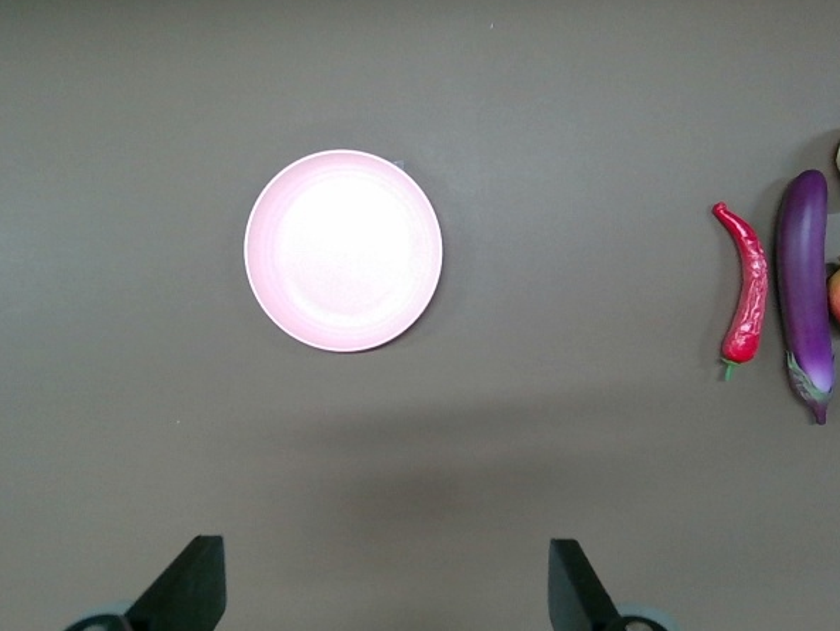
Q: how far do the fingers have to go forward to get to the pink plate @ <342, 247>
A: It's 40.9 centimeters.
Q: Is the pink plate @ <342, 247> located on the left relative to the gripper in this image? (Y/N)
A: Y
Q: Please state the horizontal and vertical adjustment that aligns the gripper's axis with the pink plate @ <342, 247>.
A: It's 7.4 centimeters to the left and 12.4 centimeters up in the gripper's frame.
